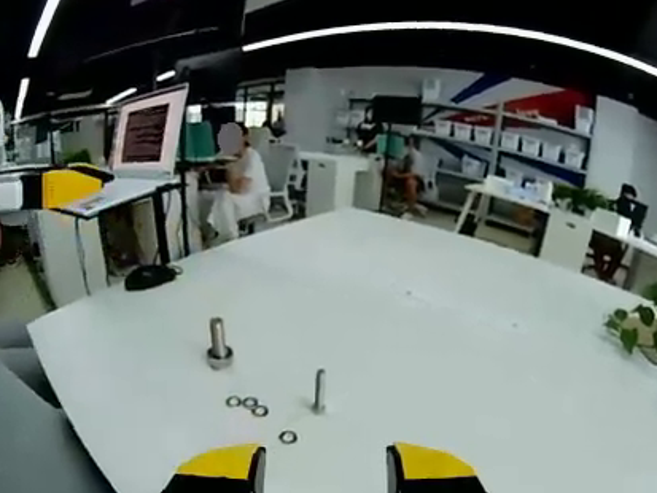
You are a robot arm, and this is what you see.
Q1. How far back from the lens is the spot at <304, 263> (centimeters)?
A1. About 76.5 cm.

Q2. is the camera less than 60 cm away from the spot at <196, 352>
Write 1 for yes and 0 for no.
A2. 1

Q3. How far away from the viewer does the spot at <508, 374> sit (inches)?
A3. About 16.6 in.

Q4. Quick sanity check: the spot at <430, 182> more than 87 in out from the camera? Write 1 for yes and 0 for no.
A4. 1

